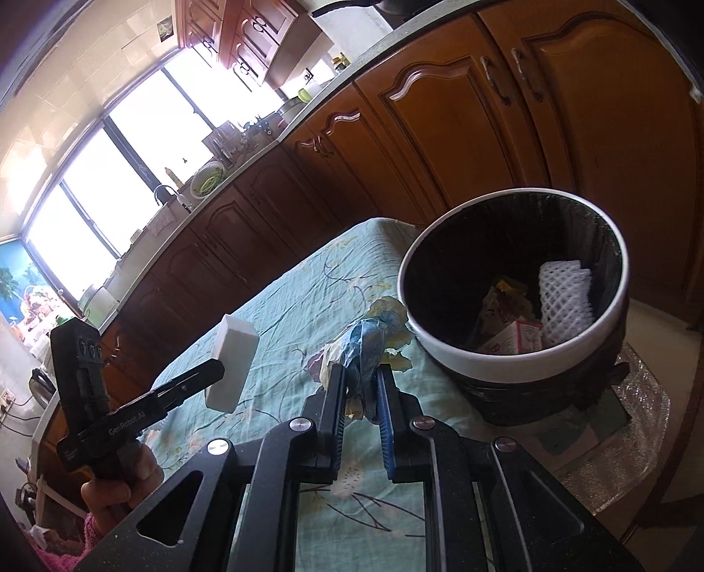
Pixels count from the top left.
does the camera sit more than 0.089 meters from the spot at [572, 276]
yes

